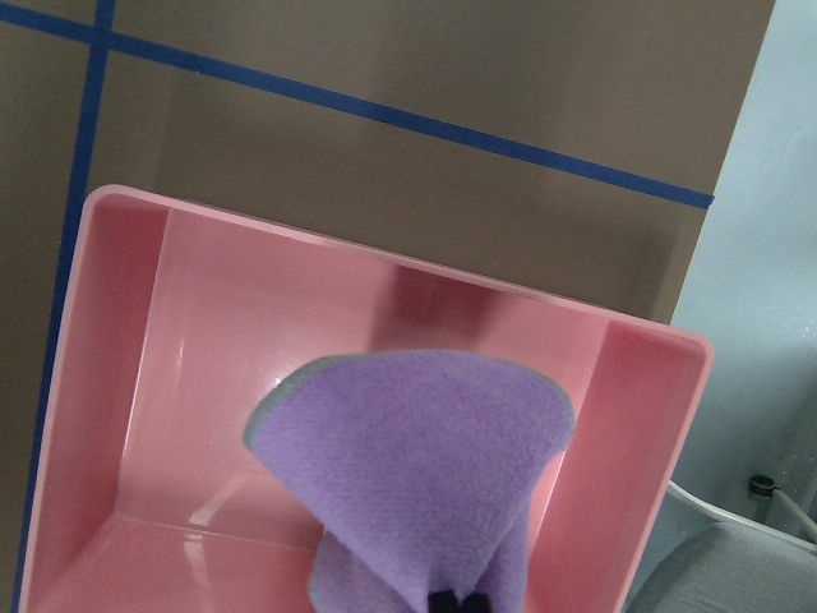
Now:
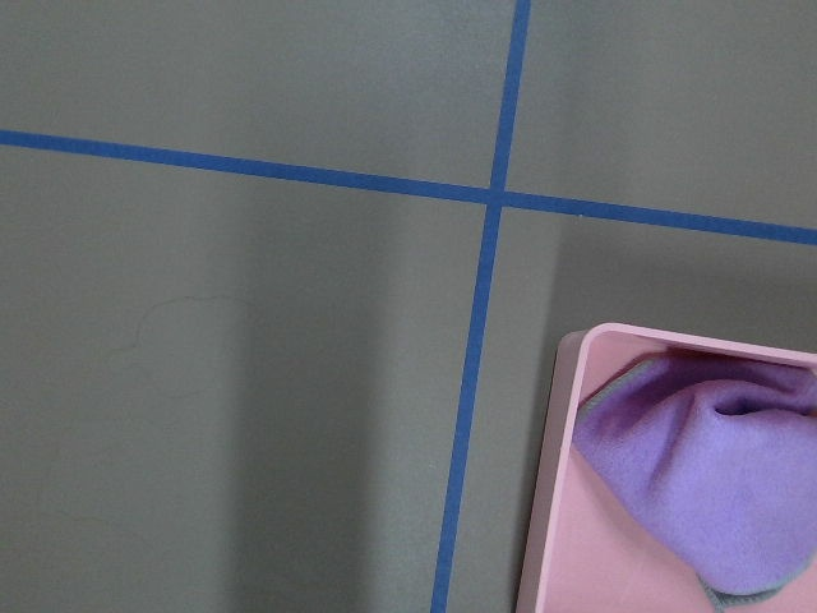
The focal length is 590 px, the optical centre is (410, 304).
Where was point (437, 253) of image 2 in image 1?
[32, 94]
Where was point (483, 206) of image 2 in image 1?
[86, 45]
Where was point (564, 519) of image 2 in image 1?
[167, 385]
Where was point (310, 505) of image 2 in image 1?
out of view
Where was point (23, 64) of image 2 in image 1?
out of view
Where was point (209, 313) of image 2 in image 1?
out of view
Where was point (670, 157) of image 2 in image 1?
[298, 20]
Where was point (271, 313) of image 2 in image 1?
out of view
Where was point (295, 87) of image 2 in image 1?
out of view
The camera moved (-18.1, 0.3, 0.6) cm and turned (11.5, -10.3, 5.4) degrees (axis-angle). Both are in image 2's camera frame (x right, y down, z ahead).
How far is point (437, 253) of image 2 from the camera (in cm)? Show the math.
Match in image 1: (32, 94)
Lens distortion: small
Without the rotation = (32, 94) rotated by (-11.5, 10.3, -5.4) degrees = (169, 259)
Shift in x = 169 - 437 = -268 px
Pixels from centre = 169 - 410 = -241 px
Depth = (focal length × move right - pixels from centre × move ahead) / shift = (590 × (-18.1) - (-241) × 0.6) / (-268) = (-10679 - (-144.6)) / (-268) = -10534.4 / (-268) = 39.3 cm
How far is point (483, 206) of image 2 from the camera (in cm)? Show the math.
Match in image 1: (86, 45)
Lens distortion: small
Without the rotation = (86, 45) rotated by (-11.5, 10.3, -5.4) degrees = (212, 213)
Shift in x = 212 - 483 = -271 px
Pixels from centre = 212 - 410 = -198 px
Depth = (focal length × move right - pixels from centre × move ahead) / shift = (590 × (-18.1) - (-198) × 0.6) / (-271) = (-10679 - (-118.8)) / (-271) = -10560.2 / (-271) = 39.0 cm
